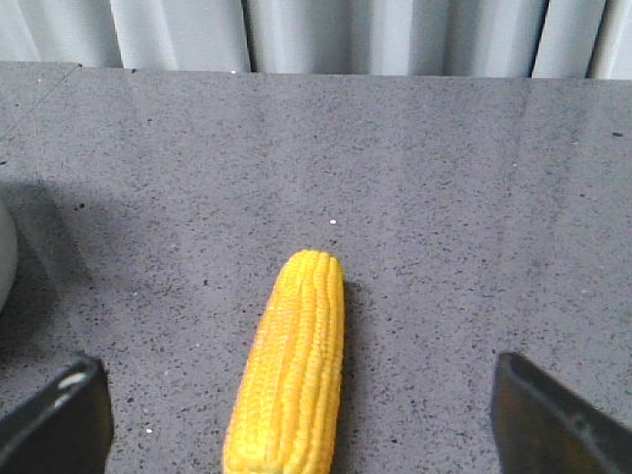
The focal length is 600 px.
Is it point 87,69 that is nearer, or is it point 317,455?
point 317,455

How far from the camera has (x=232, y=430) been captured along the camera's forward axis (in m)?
0.28

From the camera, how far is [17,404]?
0.34 metres

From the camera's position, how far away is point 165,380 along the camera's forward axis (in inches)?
13.78

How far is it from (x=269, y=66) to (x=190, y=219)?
27.3 centimetres

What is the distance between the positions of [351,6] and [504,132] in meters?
0.22

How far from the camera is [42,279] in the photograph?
42.1cm

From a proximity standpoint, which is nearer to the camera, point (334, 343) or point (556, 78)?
point (334, 343)

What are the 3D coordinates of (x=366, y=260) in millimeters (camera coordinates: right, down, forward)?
(35, 17, 420)

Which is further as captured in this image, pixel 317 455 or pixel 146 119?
pixel 146 119

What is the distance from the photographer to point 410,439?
31.6 cm

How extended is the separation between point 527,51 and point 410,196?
0.26m

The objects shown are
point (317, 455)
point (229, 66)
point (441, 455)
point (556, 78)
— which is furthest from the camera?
point (229, 66)

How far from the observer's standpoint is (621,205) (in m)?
0.45

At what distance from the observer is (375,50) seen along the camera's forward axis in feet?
2.13

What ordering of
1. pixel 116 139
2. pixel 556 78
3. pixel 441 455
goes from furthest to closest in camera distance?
pixel 556 78 → pixel 116 139 → pixel 441 455

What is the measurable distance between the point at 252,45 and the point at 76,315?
1.263 ft

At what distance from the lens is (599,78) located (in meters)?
0.61

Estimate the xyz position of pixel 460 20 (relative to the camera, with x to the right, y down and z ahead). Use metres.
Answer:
(0.149, -0.224, 0.624)

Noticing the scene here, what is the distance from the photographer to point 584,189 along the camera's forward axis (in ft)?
1.54

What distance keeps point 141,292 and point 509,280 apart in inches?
9.73

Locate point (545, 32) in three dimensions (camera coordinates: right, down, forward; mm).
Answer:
(227, -203, 602)

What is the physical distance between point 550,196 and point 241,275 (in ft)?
0.80
